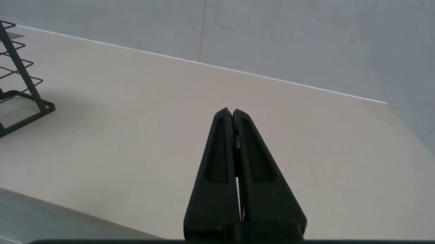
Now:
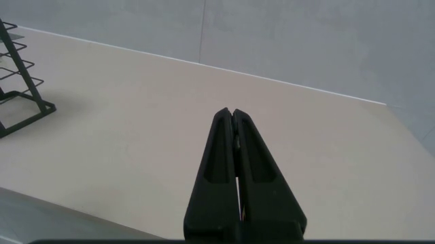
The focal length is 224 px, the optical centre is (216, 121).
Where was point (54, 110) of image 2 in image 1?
[54, 109]
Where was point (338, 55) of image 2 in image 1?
[338, 54]
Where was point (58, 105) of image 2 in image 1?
[57, 104]
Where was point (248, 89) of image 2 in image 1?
[248, 88]
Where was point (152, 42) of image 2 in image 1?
[152, 41]
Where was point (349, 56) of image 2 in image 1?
[350, 55]
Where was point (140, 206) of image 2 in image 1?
[140, 206]
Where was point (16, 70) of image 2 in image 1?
[15, 69]
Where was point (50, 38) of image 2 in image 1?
[50, 37]
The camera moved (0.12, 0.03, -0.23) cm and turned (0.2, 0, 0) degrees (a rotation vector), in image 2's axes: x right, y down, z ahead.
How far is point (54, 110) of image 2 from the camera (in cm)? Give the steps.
In image 1: (54, 109)
Lens distortion: small
With the camera's turn undone = (54, 109) rotated by (-0.2, 0, 0) degrees = (54, 110)
Shift in x = 54 - 54 = 0 px, too small to triangulate
Estimated depth ≈ 41.4 cm
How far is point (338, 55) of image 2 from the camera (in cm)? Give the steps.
In image 1: (338, 54)
Lens distortion: small
With the camera's turn undone = (338, 54) rotated by (-0.2, 0, 0) degrees = (338, 55)
Shift in x = 338 - 338 = 0 px, too small to triangulate
Estimated depth ≈ 62.2 cm
